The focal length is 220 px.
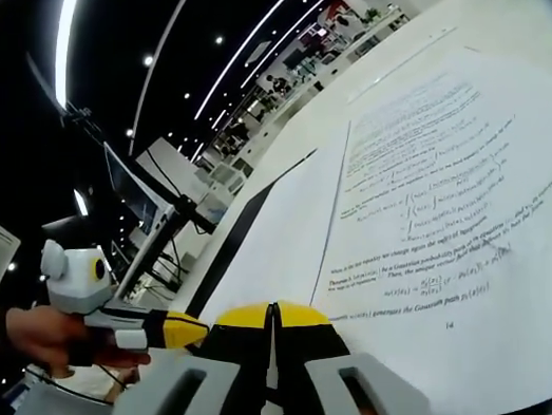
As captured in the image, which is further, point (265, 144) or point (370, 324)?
point (265, 144)

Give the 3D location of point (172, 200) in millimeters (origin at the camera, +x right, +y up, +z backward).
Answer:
(-309, 22, -619)

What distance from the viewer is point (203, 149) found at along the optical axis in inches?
205.69

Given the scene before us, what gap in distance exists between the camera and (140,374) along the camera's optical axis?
0.290 metres

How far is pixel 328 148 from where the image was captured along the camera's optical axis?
0.279 meters

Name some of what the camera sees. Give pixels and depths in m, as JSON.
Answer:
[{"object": "printed page", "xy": [430, 214], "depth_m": 0.088}]

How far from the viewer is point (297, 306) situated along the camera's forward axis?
0.101 m

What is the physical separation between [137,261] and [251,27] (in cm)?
531.3

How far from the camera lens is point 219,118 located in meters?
5.309

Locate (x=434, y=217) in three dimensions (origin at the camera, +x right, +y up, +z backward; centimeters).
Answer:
(7.3, -0.4, -8.5)

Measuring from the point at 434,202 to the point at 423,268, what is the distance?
0.118 ft

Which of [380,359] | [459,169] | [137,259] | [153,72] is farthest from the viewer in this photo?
[153,72]

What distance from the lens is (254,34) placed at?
4042 millimetres

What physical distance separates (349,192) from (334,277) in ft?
0.240

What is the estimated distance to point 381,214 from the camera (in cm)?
11.9

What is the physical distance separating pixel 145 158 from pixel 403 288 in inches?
200.46

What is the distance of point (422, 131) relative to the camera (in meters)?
0.130

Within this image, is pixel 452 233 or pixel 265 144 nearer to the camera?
pixel 452 233
